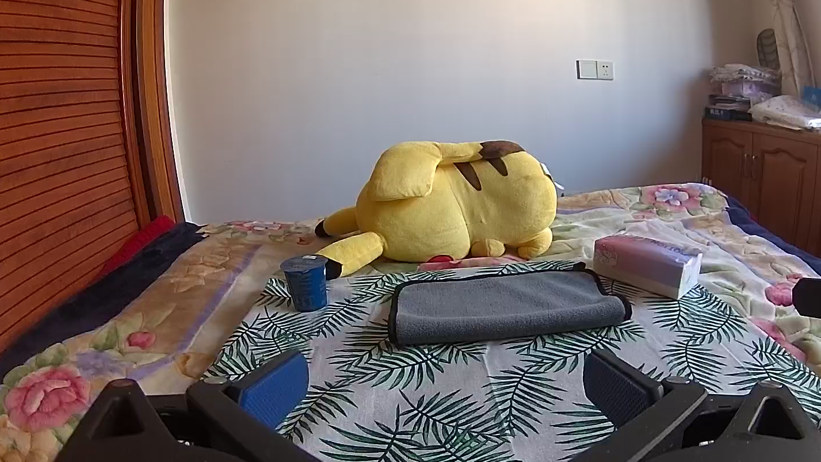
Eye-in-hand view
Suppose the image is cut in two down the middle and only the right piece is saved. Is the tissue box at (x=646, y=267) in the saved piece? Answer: yes
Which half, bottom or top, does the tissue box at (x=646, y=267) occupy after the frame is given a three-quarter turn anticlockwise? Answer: bottom
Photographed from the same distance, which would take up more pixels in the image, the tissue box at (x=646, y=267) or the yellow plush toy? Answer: the yellow plush toy
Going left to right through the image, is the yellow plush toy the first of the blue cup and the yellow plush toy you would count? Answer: no
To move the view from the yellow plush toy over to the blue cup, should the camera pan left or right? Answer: left
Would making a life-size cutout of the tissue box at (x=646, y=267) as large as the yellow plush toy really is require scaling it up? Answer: yes
